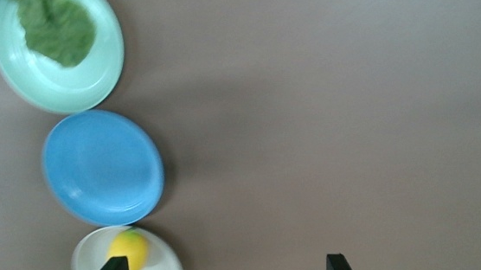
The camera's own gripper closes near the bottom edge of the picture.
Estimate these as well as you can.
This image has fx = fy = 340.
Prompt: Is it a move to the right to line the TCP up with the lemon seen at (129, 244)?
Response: No

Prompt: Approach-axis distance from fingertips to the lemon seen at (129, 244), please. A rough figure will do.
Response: Close to 14 in.

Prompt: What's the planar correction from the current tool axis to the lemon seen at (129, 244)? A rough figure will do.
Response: Move 7 in left and 6 in down.

